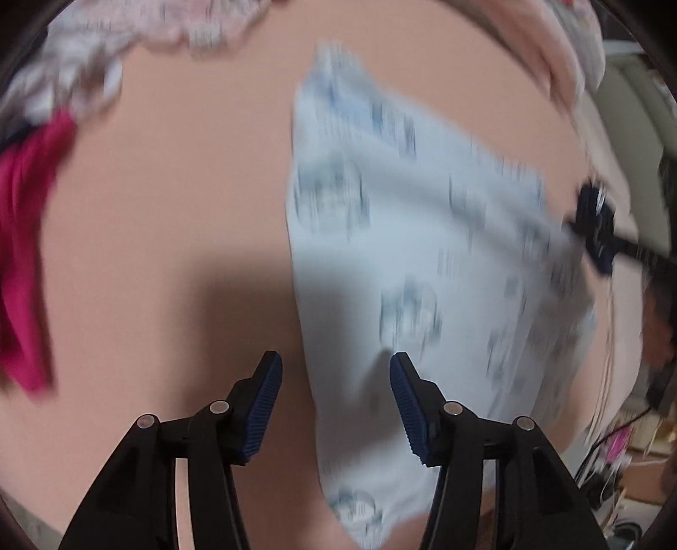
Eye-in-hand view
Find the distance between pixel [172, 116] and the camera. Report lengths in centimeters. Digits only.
9.3
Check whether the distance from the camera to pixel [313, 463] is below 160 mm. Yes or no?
yes
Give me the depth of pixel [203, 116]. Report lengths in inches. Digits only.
3.9
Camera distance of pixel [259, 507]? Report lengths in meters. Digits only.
0.105
